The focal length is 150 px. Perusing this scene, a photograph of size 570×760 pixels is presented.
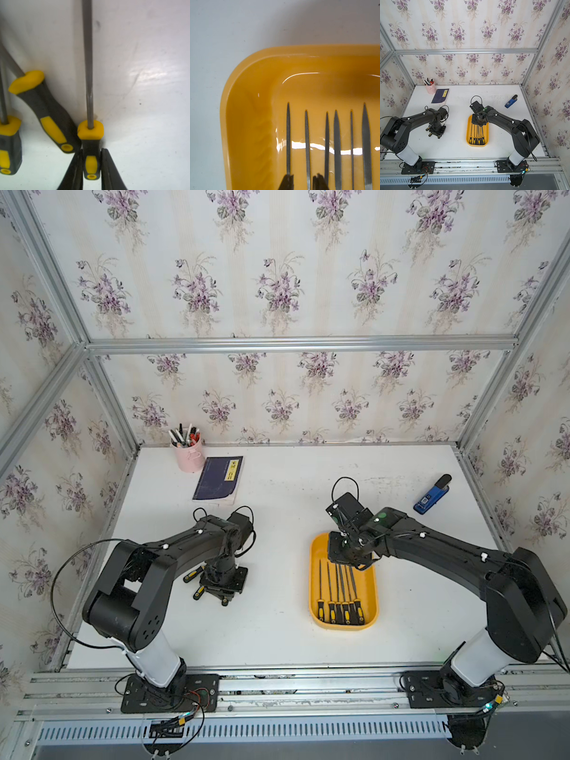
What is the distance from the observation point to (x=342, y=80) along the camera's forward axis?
14.5cm

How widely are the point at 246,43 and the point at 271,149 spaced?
0.377 feet

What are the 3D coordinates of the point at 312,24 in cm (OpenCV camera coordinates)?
(2.8, -6.5, 14.8)

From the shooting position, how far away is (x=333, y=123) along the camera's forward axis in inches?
6.10

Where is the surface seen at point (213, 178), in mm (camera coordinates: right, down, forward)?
(-102, 113, 229)

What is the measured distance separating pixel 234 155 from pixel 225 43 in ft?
0.390

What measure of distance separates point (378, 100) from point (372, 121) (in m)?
0.020

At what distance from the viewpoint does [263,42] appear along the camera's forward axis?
168 mm

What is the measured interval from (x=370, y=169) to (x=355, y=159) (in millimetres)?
16

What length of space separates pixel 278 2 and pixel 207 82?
0.409 feet

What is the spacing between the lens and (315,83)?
0.154 m

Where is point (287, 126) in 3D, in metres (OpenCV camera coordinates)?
(0.004, 0.033, 0.171)

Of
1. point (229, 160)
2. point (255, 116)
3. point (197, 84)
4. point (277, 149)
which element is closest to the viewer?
point (229, 160)

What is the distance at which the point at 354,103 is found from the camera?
0.476ft

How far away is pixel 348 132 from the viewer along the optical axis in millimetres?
151

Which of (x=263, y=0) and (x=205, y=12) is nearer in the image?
(x=263, y=0)

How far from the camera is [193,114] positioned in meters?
0.218

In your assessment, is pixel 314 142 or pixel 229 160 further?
pixel 314 142

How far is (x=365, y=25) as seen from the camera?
0.133 m

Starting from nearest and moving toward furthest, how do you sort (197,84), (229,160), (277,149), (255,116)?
(229,160)
(255,116)
(277,149)
(197,84)

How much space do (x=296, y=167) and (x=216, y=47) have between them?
163mm

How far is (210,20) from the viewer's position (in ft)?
0.606

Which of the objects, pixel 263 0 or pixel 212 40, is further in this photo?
pixel 212 40
